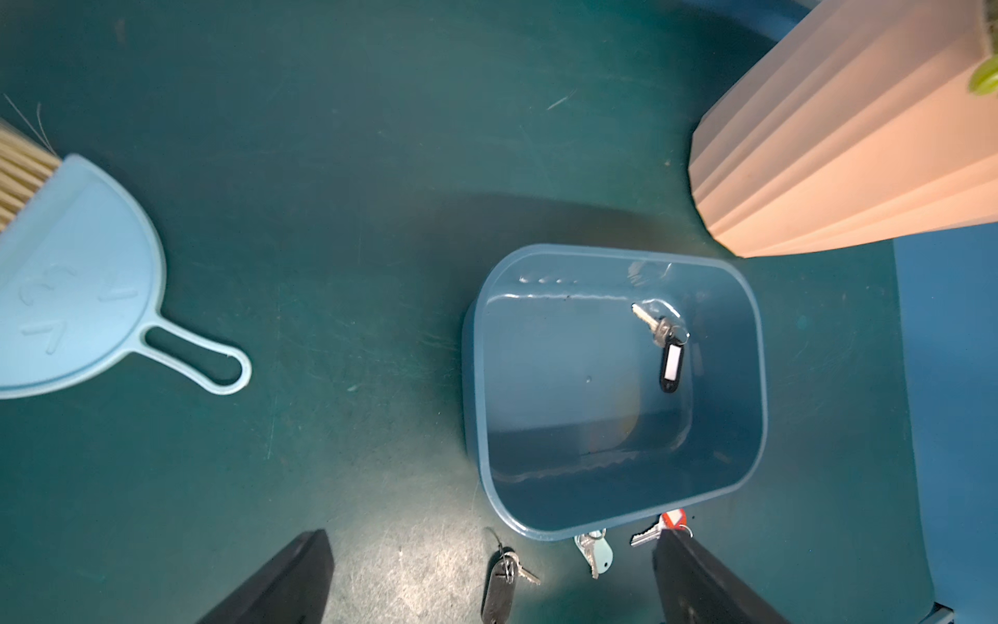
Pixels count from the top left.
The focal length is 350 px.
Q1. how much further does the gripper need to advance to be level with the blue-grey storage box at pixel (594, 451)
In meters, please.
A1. 0.153 meters

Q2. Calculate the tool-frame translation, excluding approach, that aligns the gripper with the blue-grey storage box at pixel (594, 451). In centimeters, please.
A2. Right: 8.3 centimeters, then down: 12.4 centimeters

